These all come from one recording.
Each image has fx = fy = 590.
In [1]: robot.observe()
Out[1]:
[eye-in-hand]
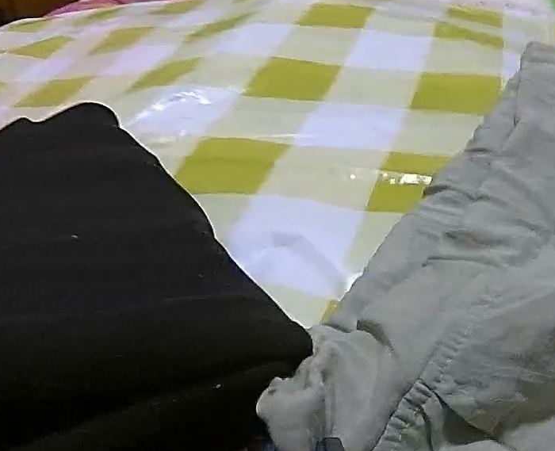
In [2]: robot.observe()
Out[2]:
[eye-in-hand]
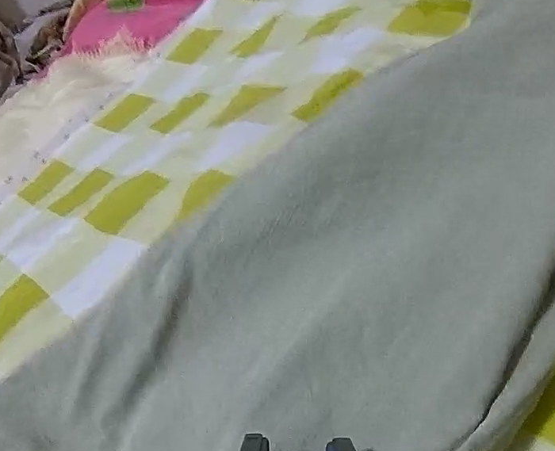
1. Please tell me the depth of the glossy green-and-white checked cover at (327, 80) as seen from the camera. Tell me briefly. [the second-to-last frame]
Looks like 39.6 cm.
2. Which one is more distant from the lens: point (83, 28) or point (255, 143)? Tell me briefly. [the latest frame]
Point (83, 28) is farther.
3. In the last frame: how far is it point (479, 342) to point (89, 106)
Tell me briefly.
That's roughly 62.1 cm.
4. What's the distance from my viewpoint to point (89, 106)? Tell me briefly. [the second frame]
Somewhere near 68.3 cm.
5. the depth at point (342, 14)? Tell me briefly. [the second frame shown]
That's 47.7 cm.
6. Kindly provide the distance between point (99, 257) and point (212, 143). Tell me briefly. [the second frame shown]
Best guess: 11.4 cm.
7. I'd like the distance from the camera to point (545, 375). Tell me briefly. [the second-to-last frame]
About 15.4 cm.
